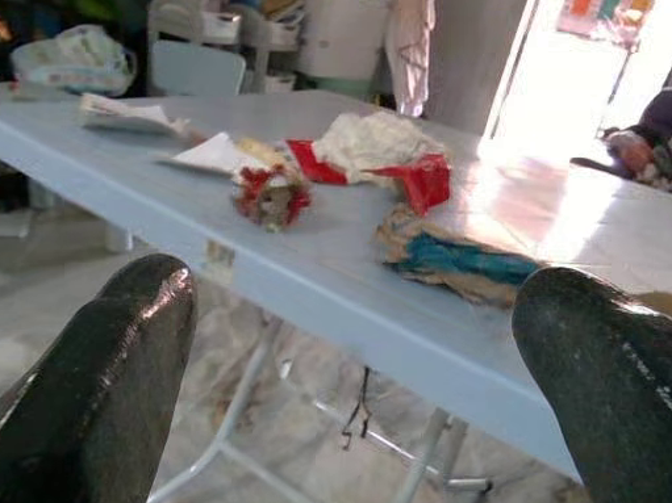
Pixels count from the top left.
Judging by eye, point (584,233) is 64.4 centimeters from the camera.
Judging by eye, point (563,424) is 8.8 centimeters from the camera.
Judging by eye, point (616,455) is 7.4 centimeters from the camera.
Judging by eye, point (437,187) is 58.9 centimeters from the camera.
Judging by eye, point (20,138) is 54.3 centimeters from the camera.
Judging by eye, point (513,149) is 99.1 centimeters from the camera.
